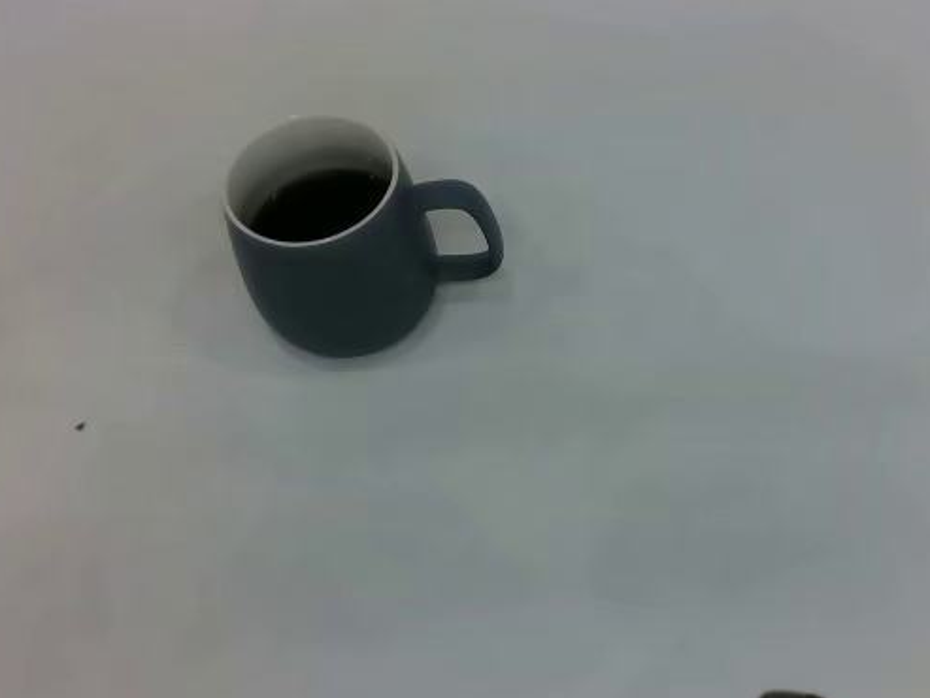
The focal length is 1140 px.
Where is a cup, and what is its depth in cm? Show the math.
Location: (332, 285)
Edges: (279, 126), (419, 321)
Size in the image = √((419 − 279)² + (321 − 126)²) = 240 px
True size ≈ 11.3 cm
Depth = focal length × true size ÷ size in the image = 1140 × 11.3 ÷ 240 = 53.7 cm
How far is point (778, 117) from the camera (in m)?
0.639
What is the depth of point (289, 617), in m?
0.506
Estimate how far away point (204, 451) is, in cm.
54.8
